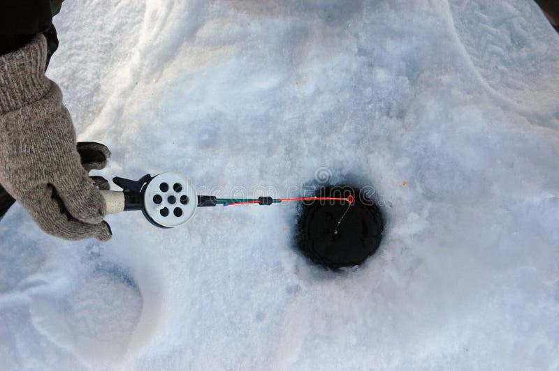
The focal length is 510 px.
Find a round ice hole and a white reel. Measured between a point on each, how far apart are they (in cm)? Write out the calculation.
Round ice hole: at (342, 233), depth: about 79.2 cm
White reel: at (170, 199), depth: about 57.9 cm
Difference in the image plane: about 22.8 cm
Depth difference = 79.2 - 57.9 = 21.3 cm
Straight-line distance = sqrt(difference in the image plane^2 + depth difference^2) = sqrt(22.8^2 + 21.3^2) = 31.2 cm
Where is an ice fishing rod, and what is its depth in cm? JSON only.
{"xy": [178, 199], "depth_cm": 58.1}
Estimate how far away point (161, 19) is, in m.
0.764
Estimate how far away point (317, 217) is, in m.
0.790
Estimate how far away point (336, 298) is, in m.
0.736
